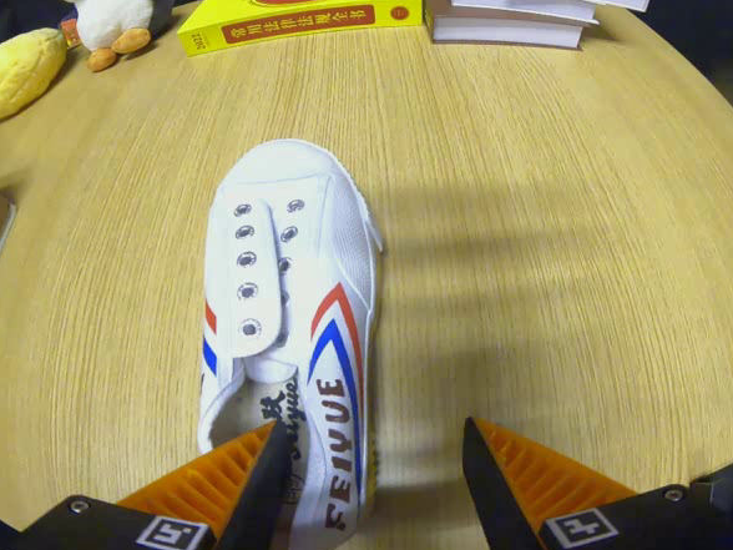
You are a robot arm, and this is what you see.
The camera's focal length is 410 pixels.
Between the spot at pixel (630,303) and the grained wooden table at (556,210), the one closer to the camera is the spot at pixel (630,303).
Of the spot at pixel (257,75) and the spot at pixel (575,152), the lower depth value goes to the spot at pixel (575,152).
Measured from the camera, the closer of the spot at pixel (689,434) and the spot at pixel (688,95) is the spot at pixel (689,434).
